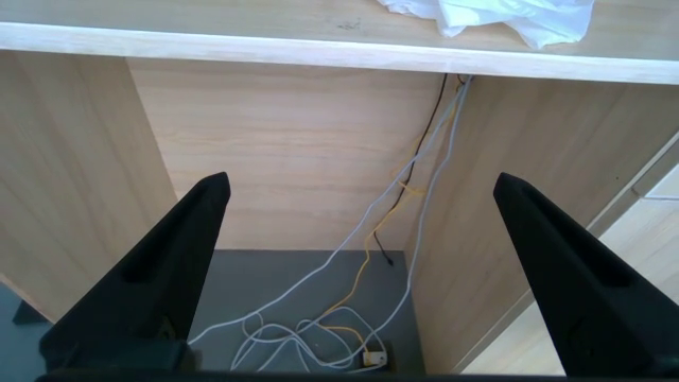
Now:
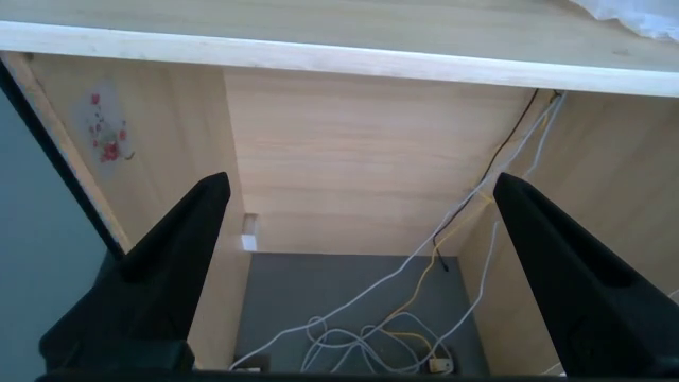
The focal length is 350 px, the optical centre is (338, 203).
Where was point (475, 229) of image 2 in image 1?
[414, 223]
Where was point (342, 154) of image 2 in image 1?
[263, 148]
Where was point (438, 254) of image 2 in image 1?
[381, 248]
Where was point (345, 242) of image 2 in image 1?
[287, 237]
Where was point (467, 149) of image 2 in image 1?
[388, 140]
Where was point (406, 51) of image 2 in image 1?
[89, 27]
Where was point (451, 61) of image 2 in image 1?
[139, 36]
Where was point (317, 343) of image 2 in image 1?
[251, 338]
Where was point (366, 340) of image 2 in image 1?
[301, 334]
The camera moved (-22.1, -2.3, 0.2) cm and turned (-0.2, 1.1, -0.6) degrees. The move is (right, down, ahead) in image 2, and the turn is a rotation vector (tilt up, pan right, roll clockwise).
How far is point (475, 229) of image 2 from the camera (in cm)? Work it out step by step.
In image 1: (414, 223)
Lens distortion: small
With the camera's turn undone = (414, 223) rotated by (0.2, -1.1, 0.6) degrees = (407, 222)
Disparity in x = 407 − 475 = -68 px
Pixels from centre = 407 − 338 = 69 px
Depth = (focal length × move right − pixels from centre × move ahead) ÷ disparity = (350 × (-22.1) − 69 × 0.2) ÷ (-68) = (-7735 − 13.8) ÷ (-68) = -7748.8 ÷ (-68) = 114.0 cm
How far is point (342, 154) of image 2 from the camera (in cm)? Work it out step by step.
In image 1: (263, 148)
Lens distortion: small
With the camera's turn undone = (263, 148) rotated by (0.2, -1.1, 0.6) degrees = (256, 146)
Disparity in x = 256 − 342 = -86 px
Pixels from centre = 256 − 338 = -82 px
Depth = (focal length × move right − pixels from centre × move ahead) ÷ disparity = (350 × (-22.1) − (-82) × 0.2) ÷ (-86) = (-7735 − (-16.4)) ÷ (-86) = -7718.6 ÷ (-86) = 89.8 cm
